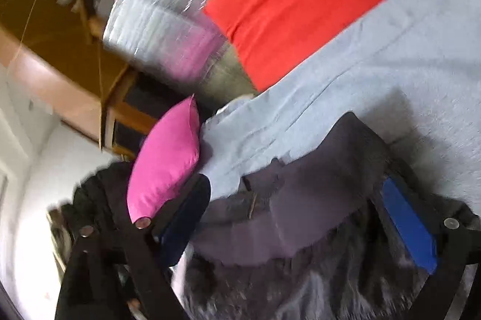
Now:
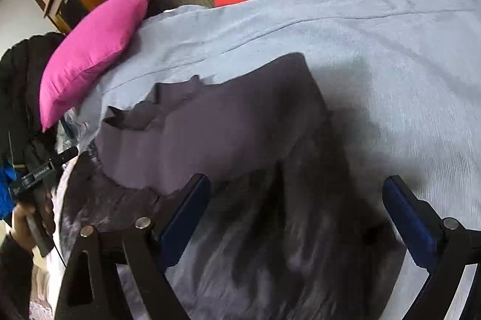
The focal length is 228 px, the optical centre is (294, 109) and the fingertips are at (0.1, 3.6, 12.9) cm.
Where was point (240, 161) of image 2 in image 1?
[339, 210]
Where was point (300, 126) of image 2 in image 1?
[371, 168]
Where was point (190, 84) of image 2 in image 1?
[273, 167]
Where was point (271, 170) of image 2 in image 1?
[365, 207]
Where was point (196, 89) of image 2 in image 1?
[281, 170]
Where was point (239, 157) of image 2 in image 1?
[338, 209]
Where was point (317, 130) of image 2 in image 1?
[386, 163]
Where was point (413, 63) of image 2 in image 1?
[438, 70]
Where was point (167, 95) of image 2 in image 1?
[257, 182]
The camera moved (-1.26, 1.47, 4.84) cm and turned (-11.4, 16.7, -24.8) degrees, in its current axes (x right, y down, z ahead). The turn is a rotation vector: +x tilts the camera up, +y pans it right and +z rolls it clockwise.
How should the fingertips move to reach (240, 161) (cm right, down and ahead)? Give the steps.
Match in image 1: (339, 210)
Lens distortion: small
Without the rotation = (339, 210) rotated by (11.4, -16.7, 24.8) degrees = (238, 156)
Disparity in y = 156 − 161 = -5 px, too small to triangulate
Depth by eye ≈ 16.5 cm
Right of the camera ≈ -4.0 cm
Down from the camera ≈ 3.9 cm
From the fingertips = (right, down, depth) − fingertips = (-4.0, 3.9, 16.5) − (0.1, 3.6, 12.9) = (-4.1, 0.3, 3.6) cm
Between the fingers? no
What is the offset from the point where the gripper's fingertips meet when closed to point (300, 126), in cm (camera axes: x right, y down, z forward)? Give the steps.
Match in image 1: (371, 168)
Lens distortion: too large to triangulate
Depth by eye ≈ 17.5 cm
Right of the camera = (x − centre x) × depth / focal length = (300 − 294) × 17.5 / 228 = 0.5 cm
Down from the camera = (y − centre y) × depth / focal length = (126 − 109) × 17.5 / 228 = 1.3 cm
From the fingertips = (right, down, depth) − fingertips = (0.5, 1.3, 17.5) − (0.1, 3.6, 12.9) = (0.4, -2.3, 4.6) cm
Between the fingers? no
